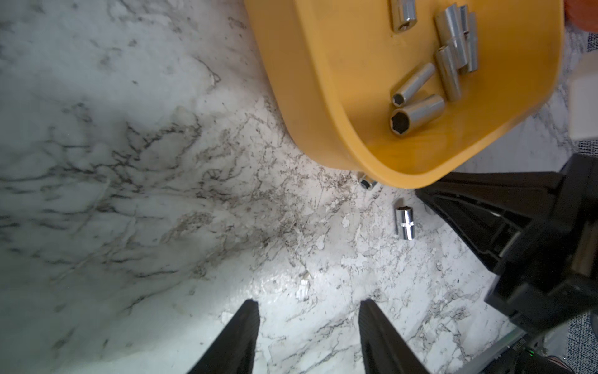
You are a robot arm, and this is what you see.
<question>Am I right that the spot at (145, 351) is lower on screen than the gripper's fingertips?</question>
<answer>Yes.</answer>
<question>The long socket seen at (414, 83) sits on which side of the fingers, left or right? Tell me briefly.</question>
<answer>I'd say right.</answer>
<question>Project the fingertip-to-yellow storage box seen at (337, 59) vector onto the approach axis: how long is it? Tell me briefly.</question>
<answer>Something like 10cm.</answer>
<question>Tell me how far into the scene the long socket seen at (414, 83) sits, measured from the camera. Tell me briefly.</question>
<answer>About 16cm from the camera.</answer>
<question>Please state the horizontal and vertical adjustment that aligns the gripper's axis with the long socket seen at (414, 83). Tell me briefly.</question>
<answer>Go 8cm right and 8cm up.</answer>
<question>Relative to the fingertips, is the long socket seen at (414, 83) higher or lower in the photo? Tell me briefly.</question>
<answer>In the photo, the long socket seen at (414, 83) appears higher than the fingertips.</answer>
